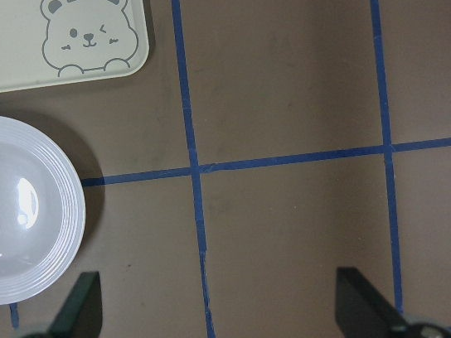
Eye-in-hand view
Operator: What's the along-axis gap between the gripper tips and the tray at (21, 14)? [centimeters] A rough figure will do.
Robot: Approximately 32 cm.
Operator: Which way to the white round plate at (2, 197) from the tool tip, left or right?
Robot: Hmm, left.
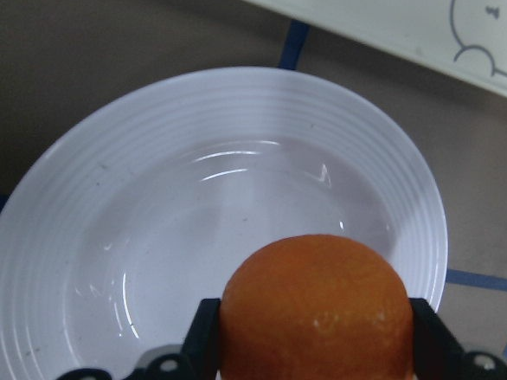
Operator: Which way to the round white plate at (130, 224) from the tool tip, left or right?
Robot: Hmm, left.
